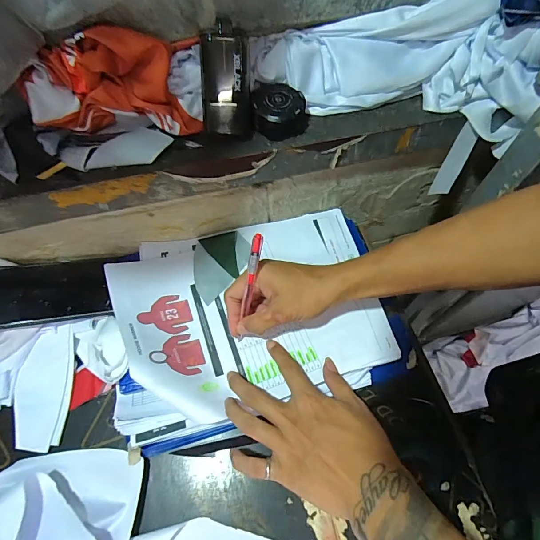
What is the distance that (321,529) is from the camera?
1.163ft

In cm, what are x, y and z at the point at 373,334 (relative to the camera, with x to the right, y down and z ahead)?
(12.4, 7.7, 41.7)

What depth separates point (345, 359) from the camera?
40.4 centimetres

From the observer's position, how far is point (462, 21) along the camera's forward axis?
1.171 feet

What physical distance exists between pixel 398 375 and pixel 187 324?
262 mm

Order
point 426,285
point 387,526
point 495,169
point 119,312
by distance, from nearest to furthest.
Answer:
1. point 387,526
2. point 426,285
3. point 119,312
4. point 495,169

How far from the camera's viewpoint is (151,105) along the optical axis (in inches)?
13.24

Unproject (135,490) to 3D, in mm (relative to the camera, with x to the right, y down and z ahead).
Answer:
(-142, 233, 369)

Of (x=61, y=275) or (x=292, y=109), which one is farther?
(x=61, y=275)

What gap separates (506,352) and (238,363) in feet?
3.483

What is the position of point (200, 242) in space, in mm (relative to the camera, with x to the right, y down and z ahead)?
(-94, -37, 471)

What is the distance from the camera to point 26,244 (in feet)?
1.327

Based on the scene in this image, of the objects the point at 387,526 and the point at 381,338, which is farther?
the point at 381,338

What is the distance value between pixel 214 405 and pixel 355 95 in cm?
37.1

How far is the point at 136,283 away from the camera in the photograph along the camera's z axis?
1.401 ft

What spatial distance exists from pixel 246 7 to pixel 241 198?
0.189m

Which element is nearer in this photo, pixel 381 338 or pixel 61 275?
pixel 381 338

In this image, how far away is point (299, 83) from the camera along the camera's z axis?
378 mm

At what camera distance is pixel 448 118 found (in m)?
0.394

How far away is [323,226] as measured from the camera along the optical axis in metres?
0.489

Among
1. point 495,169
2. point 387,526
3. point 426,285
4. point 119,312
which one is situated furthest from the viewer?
point 495,169

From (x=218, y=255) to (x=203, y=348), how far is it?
125 mm

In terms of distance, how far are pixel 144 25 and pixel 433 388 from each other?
1.589 feet
